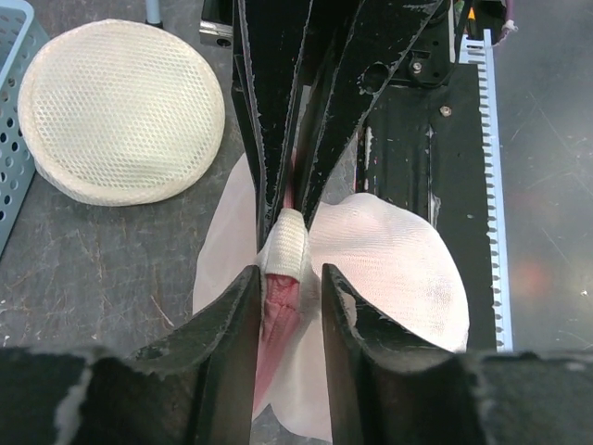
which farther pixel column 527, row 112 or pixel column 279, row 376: pixel column 527, row 112
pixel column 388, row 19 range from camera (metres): 0.11
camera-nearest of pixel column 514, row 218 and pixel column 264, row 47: pixel column 264, row 47
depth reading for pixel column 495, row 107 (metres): 0.40
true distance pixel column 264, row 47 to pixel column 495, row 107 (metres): 0.36
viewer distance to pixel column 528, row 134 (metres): 0.39
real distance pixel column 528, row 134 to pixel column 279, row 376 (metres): 0.36
